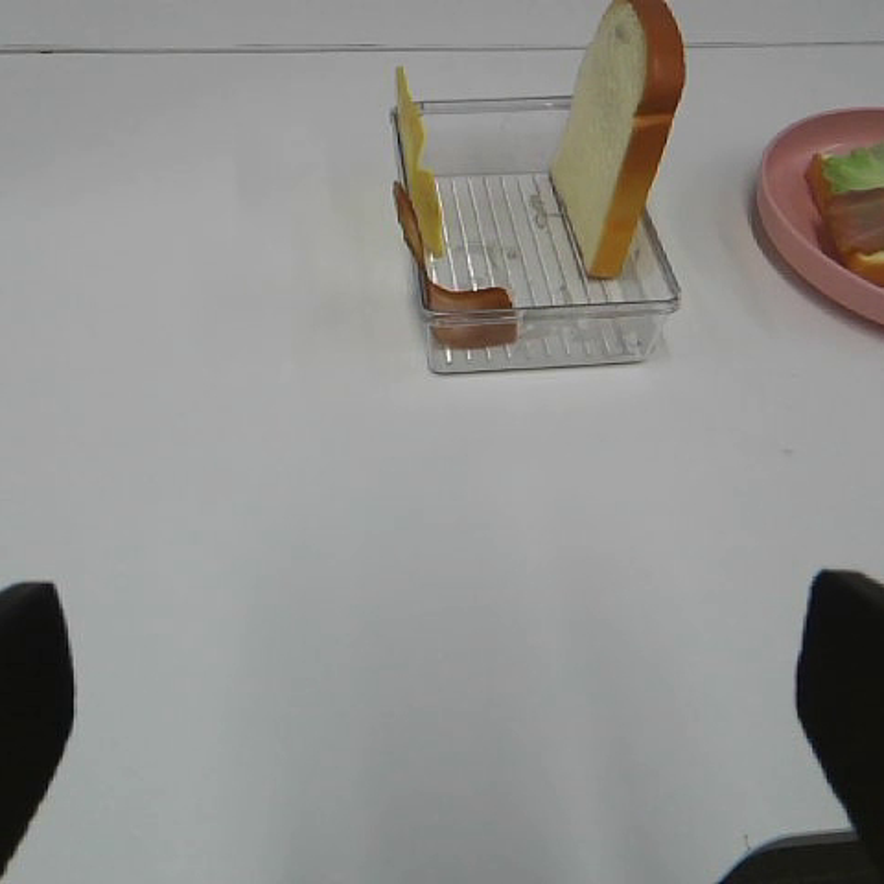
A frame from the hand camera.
sideways and up-down fingertip shift to the slice at (628, 87): 10.5 centimeters right and 5.7 centimeters up.
fingertips to the slice at (628, 87) along approach axis: 39.1 centimeters.
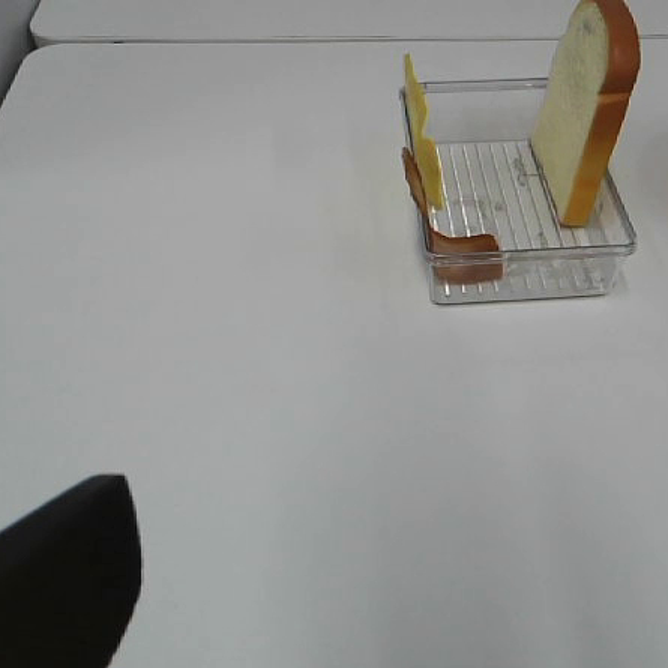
sideways and up-down fingertip shift to the slice at (593, 74): 10.5 centimeters right and 5.5 centimeters up.
fingertips to the slice at (593, 74) along approach axis: 39.1 centimeters.
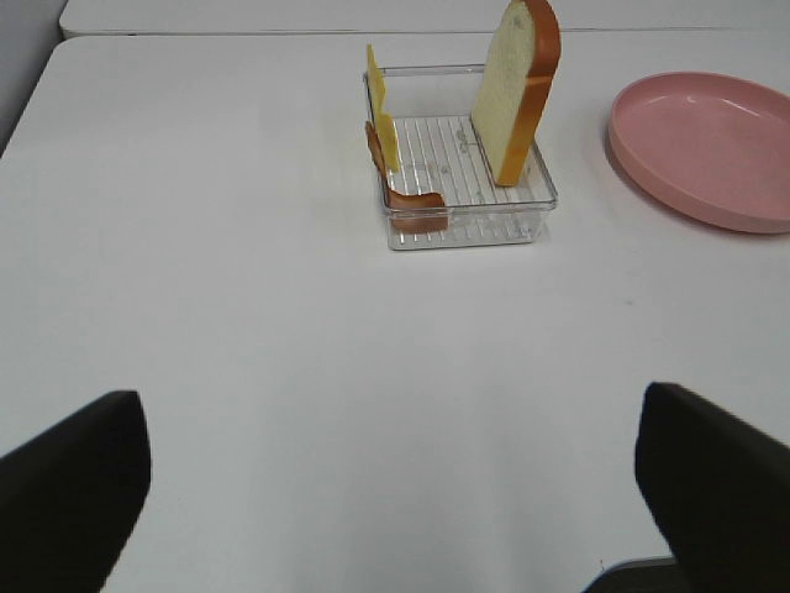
sideways and up-down fingertip shift to the slice at (522, 58): 10.5 centimeters right and 5.7 centimeters up.
fingertips to the slice at (522, 58) along approach axis: 39.2 centimeters.
